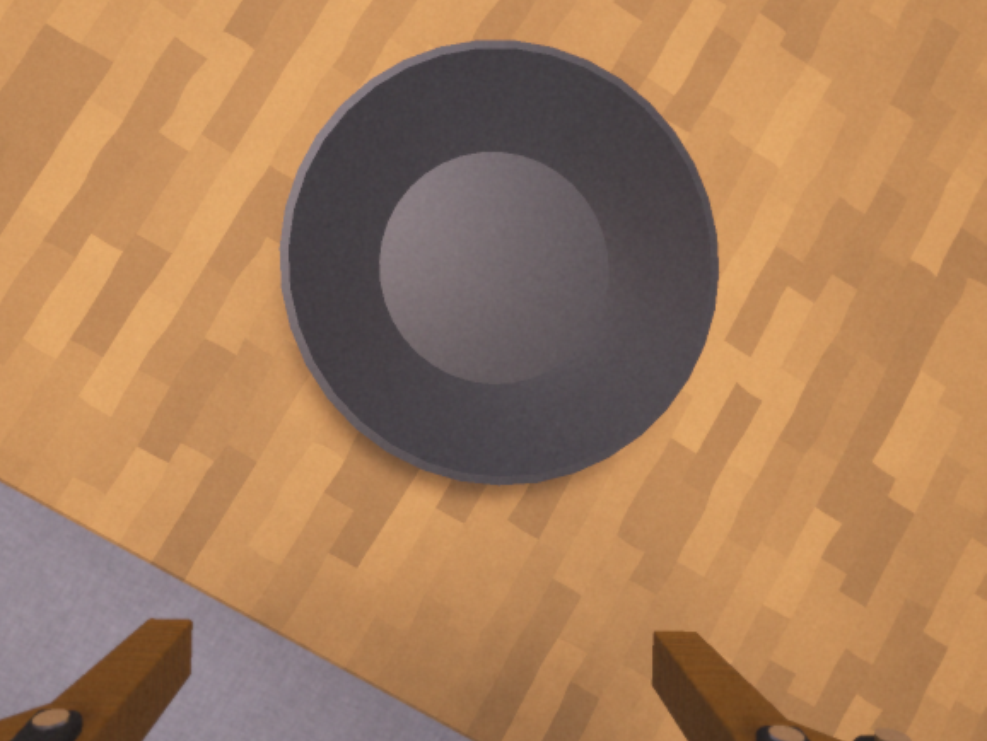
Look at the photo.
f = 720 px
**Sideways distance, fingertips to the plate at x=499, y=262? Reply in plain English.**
0.028 meters to the right.

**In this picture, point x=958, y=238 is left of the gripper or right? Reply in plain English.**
Easy: right.

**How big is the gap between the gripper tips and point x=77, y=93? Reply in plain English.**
Around 0.233 meters, I'd say.

